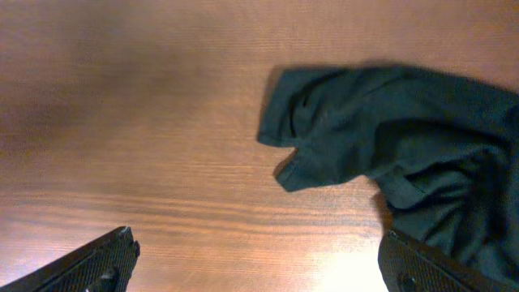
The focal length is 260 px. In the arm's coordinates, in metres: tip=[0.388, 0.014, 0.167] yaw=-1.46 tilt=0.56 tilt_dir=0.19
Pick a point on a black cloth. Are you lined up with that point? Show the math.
Black cloth: at (413, 126)
Where the gripper would land: (266, 201)
Gap right in the image ≈ 0.142 m
Gap up in the image ≈ 0.075 m
Image right, in the arm's axes = (cos(yaw), sin(yaw)) = (cos(-1.46), sin(-1.46)) = (0.111, -0.994)
Image up, in the arm's axes = (-sin(yaw), cos(yaw)) = (0.994, 0.111)
Move = gap right × image right + gap up × image up = 0.142 × (0.111, -0.994) + 0.075 × (0.994, 0.111) = (0.090, -0.133) m
New position = tip + move = (0.388, 0.014) + (0.090, -0.133) = (0.478, -0.119) m
Length of the move = √(0.090² + (-0.133)²) = 0.161 m
Lined up (within 0.02 m)? 0.161 ≥ 0.02, so no
